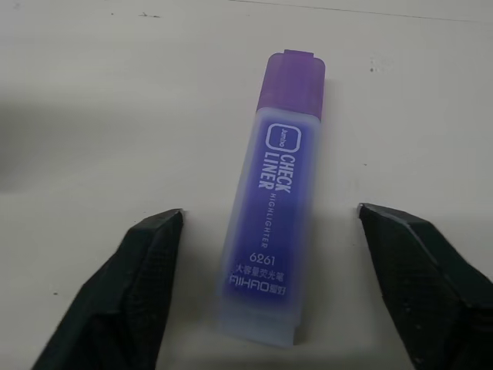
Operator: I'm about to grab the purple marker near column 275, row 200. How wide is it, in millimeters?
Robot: Approx. 24 millimeters.
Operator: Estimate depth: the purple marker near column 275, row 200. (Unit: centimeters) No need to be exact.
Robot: Approx. 9 centimeters.
